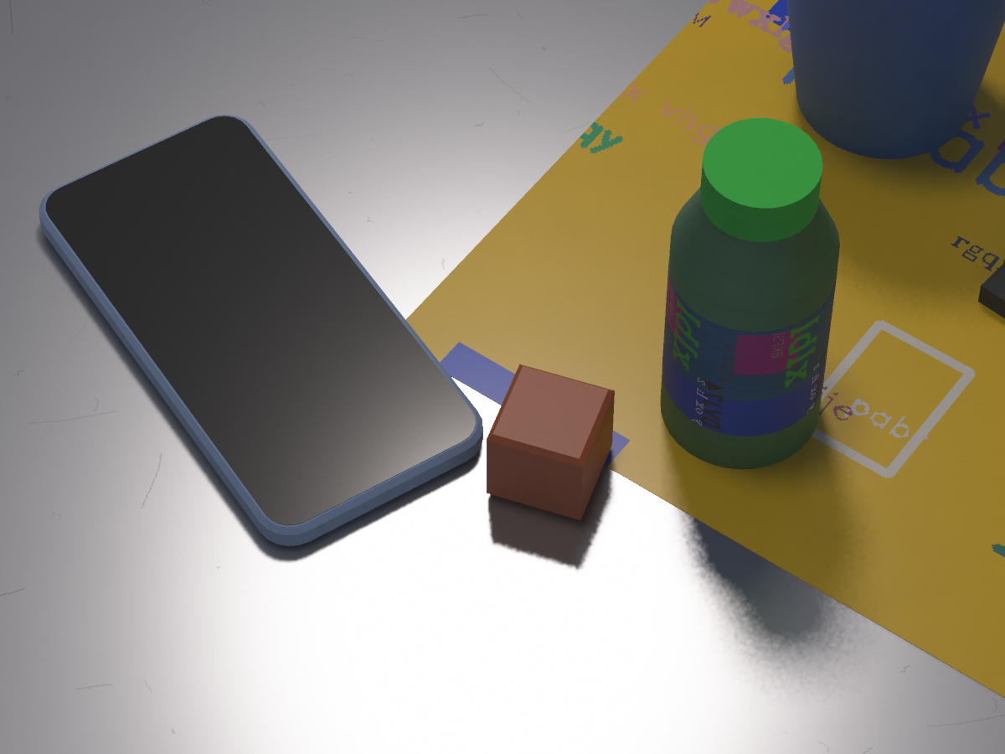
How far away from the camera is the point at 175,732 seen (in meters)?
0.864

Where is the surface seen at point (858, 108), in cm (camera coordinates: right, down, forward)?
(10.1, -7.6, 96.4)

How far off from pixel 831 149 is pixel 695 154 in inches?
1.55

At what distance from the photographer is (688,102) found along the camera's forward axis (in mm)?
996

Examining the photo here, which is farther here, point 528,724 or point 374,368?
point 374,368

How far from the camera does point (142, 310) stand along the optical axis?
938 millimetres

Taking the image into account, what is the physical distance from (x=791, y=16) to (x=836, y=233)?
0.359 feet

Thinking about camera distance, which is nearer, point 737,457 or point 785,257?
point 785,257

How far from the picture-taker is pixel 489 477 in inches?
35.51

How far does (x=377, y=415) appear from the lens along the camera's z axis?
0.916m

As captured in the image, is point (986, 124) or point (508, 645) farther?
point (986, 124)

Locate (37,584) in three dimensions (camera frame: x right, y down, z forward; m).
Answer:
(-0.122, 0.054, 0.892)

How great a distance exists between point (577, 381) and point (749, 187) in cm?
8.5

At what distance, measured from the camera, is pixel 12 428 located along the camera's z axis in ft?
3.028

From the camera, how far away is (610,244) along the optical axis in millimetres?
963

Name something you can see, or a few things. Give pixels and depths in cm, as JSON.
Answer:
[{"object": "bottle", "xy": [749, 299], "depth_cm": 85.9}]

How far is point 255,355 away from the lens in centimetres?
92.8

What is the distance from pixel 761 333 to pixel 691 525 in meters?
0.064
